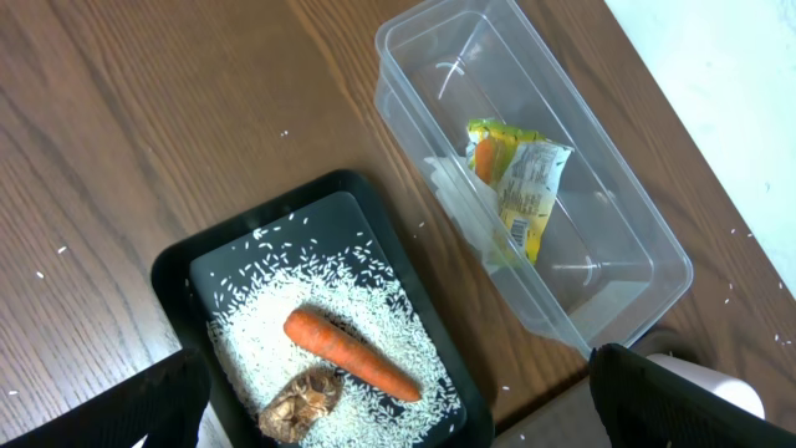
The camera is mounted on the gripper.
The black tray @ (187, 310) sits 11.8 inches from the gripper's fingertips.
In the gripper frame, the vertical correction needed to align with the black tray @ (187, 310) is 5.5 inches down.
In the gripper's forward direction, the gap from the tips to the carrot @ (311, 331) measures 7.4 inches.
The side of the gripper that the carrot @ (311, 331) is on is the left.
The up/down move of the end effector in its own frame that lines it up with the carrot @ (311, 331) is 6.0 inches down.
